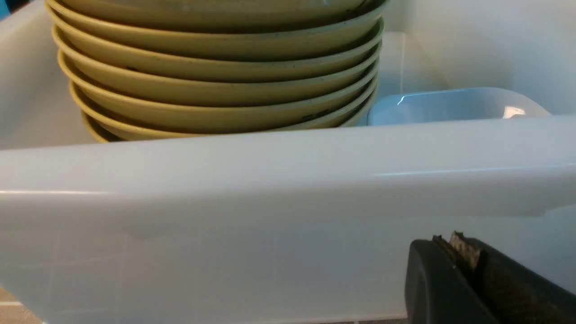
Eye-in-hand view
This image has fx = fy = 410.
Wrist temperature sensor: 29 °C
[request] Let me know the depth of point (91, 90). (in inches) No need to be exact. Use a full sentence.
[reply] Point (91, 90) is at a depth of 8 in.
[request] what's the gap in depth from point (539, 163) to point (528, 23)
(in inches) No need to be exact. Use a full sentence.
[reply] The depth gap between point (539, 163) and the farther point (528, 23) is 8 in.
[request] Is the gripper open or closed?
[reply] It can't be told from this photo, because too little of the gripper is in view.
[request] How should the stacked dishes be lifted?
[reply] Gently, keeping the stack level.
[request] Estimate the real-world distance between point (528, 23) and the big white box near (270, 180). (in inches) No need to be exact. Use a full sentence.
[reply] The Euclidean distance from point (528, 23) to the big white box near (270, 180) measures 12 in.
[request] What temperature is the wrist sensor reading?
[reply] The wrist sensor reads 29 °C.
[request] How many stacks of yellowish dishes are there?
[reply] There is one stack of yellowish dishes.
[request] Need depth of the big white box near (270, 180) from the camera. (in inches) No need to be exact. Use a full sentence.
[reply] The camera's distance to the big white box near (270, 180) comes out to 5 in.
